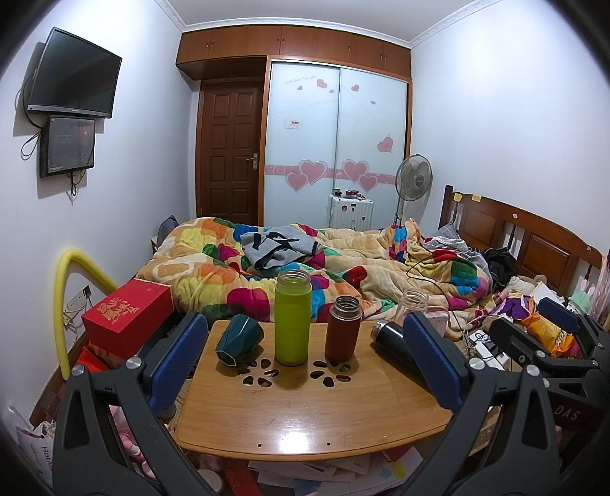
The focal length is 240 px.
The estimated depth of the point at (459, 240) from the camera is 37 inches.
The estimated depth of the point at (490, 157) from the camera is 45 inches.
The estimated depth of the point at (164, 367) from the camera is 3 inches.
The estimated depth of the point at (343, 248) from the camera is 50 inches.
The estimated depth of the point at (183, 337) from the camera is 4 inches.
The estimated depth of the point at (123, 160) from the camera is 50 inches.
